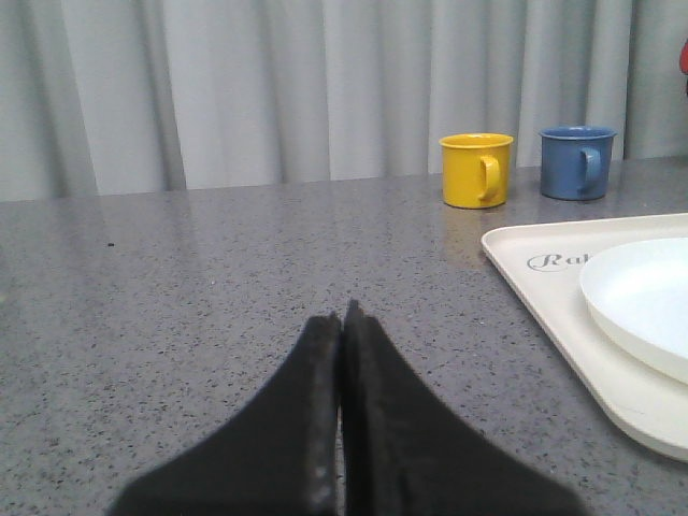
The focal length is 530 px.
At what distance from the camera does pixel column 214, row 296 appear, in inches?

Roughly 15.6 inches

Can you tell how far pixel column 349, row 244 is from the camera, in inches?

Roughly 19.0 inches

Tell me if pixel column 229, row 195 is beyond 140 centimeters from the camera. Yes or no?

No

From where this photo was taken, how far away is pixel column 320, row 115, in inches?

Roughly 27.8 inches

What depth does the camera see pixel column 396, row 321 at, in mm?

Roughly 338 millimeters

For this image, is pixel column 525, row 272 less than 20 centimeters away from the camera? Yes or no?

No

